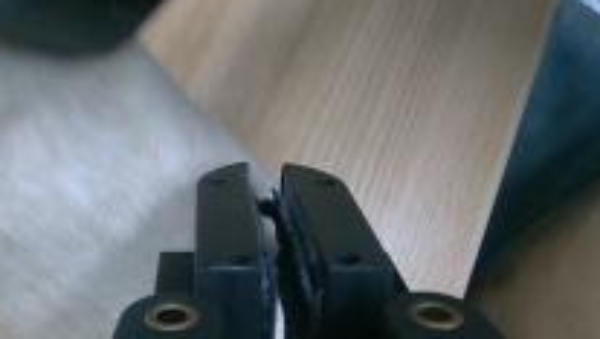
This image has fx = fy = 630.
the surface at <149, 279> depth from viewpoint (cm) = 9.5
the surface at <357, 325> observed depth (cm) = 7.4
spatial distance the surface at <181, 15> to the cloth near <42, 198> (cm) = 6.9
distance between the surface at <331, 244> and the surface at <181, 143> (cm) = 3.3
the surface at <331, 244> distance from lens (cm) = 7.9
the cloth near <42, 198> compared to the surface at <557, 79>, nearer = cloth near <42, 198>
